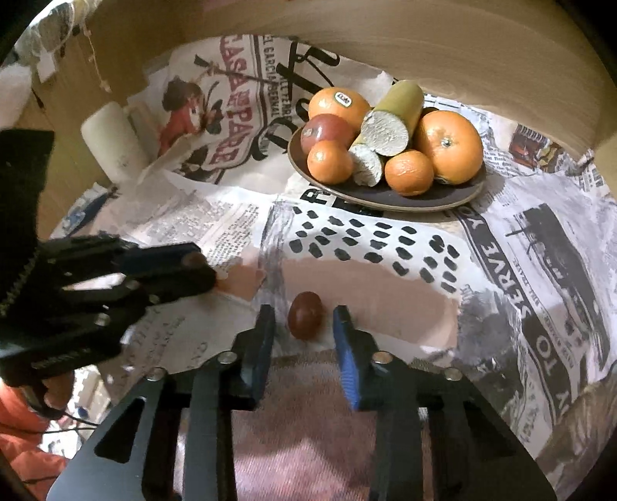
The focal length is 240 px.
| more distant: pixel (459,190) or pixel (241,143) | Pixel (241,143). |
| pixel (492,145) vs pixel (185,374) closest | Pixel (185,374). |
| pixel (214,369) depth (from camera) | 7.0 centimeters. |
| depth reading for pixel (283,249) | 16.3 centimeters. |
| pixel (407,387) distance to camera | 6.0 centimeters. |
